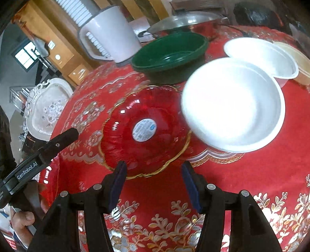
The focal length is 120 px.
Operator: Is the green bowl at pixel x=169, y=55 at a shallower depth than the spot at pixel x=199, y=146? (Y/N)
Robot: N
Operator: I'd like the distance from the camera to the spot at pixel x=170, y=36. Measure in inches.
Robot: 10.2 inches or so.
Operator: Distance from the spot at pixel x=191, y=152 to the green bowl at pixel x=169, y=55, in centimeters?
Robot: They're about 26.9 centimeters apart.
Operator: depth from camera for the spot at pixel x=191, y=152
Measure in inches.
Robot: Roughly 6.0 inches from the viewpoint.
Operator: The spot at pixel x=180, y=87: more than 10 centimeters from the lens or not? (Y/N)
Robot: Y
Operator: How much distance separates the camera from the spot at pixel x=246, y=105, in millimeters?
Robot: Roughly 136 millimeters from the viewpoint.
